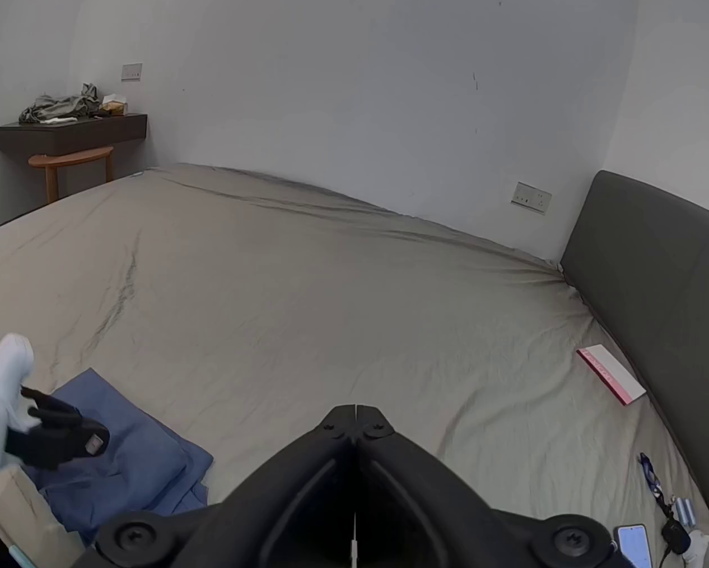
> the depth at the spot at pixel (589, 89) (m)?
~0.956 metres.
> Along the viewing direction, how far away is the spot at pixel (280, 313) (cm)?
~62.1 centimetres.
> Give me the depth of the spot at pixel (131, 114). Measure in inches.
~52.7 inches.
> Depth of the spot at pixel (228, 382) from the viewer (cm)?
~44.9 centimetres.
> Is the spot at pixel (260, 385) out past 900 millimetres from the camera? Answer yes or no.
No.
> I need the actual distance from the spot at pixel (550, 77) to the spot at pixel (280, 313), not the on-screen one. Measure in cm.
~138.9 centimetres.
